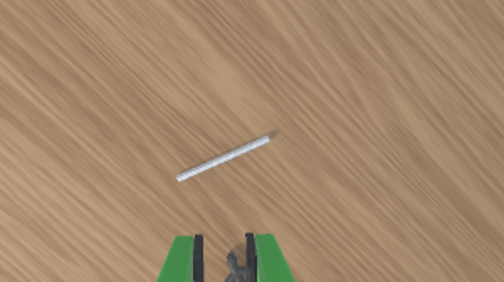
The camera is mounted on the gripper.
you're the gripper. is the driver bit at (x=224, y=158) less than 100 millimeters from your fingertips? (yes/no) -> no
I need the approach-axis distance from the fingertips to pixel (x=469, y=41). Tell me briefly. -> Estimated 178 millimeters.
Q: lateral offset of pixel (x=469, y=41) from the end effector's fingertips. Tell me briefly. -> Best guess: 131 millimeters right.
how far ahead along the gripper direction is pixel (x=212, y=255)
Tell me briefly. -> 184 millimeters from the fingertips.
pixel (x=199, y=163) less than 300 millimeters from the end effector fingertips
(yes/no) -> yes
